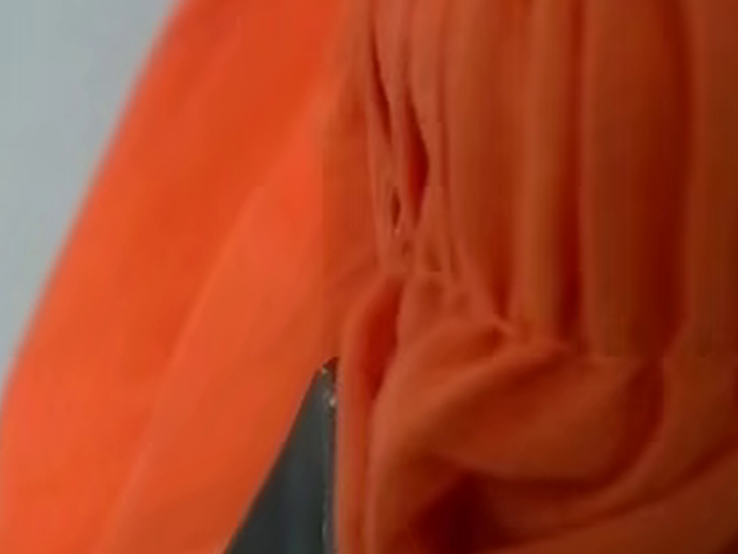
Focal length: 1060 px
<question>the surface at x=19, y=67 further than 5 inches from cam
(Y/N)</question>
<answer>Y</answer>
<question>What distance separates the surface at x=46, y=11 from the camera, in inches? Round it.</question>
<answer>11 inches</answer>
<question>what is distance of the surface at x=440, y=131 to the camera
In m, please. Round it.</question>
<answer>0.07 metres</answer>
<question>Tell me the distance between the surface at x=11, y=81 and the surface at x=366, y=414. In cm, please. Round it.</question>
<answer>24 centimetres</answer>
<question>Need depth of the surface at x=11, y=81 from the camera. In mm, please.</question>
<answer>278 millimetres</answer>
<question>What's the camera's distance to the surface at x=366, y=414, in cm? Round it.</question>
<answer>7 centimetres</answer>
